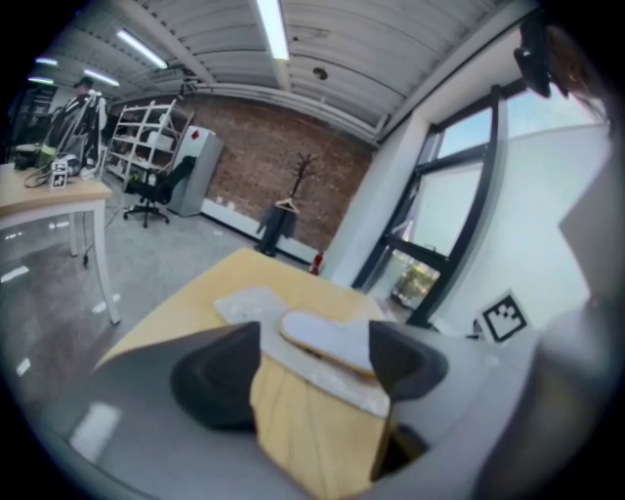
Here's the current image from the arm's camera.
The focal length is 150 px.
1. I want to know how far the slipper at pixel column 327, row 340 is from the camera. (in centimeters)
26 centimeters
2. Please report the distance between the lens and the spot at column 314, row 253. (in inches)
106 inches
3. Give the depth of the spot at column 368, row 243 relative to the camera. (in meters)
1.51 meters
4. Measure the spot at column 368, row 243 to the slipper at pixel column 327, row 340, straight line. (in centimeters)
139 centimeters
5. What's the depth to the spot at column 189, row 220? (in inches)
82 inches
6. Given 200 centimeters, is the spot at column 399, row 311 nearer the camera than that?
yes
